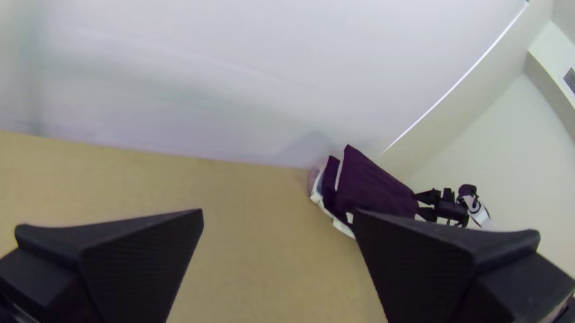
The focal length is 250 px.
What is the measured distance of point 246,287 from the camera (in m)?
0.466

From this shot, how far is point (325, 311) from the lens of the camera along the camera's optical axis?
53.4cm

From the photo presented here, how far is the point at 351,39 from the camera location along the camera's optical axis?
567 millimetres

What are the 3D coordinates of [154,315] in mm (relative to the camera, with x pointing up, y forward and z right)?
(-51, 63, -43)

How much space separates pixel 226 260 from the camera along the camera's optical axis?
0.478 metres

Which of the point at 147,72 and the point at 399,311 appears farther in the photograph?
the point at 147,72

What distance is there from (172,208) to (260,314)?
0.283 m

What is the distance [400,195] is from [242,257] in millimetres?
517

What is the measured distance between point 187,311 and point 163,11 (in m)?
0.537

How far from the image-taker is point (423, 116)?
105.6 centimetres

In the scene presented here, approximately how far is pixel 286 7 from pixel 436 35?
547 mm

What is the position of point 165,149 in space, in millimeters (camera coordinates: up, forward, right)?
(31, 639, -336)

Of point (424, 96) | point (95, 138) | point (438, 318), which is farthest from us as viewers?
point (424, 96)

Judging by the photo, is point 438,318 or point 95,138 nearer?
point 438,318

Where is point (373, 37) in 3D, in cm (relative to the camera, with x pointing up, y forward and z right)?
(32.7, 58.4, 23.2)

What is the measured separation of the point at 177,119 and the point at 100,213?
0.305m

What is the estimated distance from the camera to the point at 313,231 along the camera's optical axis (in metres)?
0.690

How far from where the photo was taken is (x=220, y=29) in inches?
17.04

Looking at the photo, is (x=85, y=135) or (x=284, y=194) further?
(x=284, y=194)

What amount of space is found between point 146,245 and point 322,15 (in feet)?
1.832

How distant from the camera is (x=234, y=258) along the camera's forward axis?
1.618 ft

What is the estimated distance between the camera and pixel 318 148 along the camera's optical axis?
0.936 m

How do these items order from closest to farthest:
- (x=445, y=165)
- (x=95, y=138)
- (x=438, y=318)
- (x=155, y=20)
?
(x=438, y=318) → (x=155, y=20) → (x=95, y=138) → (x=445, y=165)
